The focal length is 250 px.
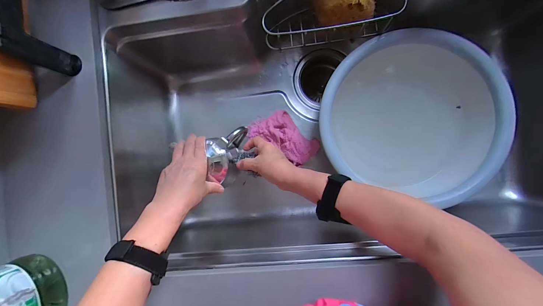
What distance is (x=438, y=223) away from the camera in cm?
26.1

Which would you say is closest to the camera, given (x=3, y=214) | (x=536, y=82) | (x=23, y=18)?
(x=23, y=18)

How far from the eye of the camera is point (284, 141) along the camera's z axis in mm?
540

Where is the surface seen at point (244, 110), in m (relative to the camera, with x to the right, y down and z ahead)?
(-0.063, -0.100, 0.588)

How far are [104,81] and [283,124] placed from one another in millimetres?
338

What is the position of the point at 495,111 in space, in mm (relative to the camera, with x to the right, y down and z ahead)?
(398, -73, 445)

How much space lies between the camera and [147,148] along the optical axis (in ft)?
1.62

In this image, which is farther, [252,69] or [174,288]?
[252,69]

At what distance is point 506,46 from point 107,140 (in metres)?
0.81

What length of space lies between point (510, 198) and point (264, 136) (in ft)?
1.71

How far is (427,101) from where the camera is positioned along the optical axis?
57.4cm

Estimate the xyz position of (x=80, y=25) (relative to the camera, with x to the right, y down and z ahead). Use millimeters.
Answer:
(-301, -200, 395)

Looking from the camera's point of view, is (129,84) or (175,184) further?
(129,84)

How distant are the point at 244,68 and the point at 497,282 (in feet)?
1.88

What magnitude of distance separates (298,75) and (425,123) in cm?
31.6

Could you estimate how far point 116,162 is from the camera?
41.1cm

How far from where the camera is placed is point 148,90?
509 millimetres

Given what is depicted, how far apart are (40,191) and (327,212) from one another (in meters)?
0.45

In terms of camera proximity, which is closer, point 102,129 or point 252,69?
point 102,129

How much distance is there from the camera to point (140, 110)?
480 mm

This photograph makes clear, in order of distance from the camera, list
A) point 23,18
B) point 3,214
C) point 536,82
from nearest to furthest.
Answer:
point 23,18, point 3,214, point 536,82

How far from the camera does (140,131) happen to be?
0.48m

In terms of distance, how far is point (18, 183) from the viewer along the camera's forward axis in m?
0.40
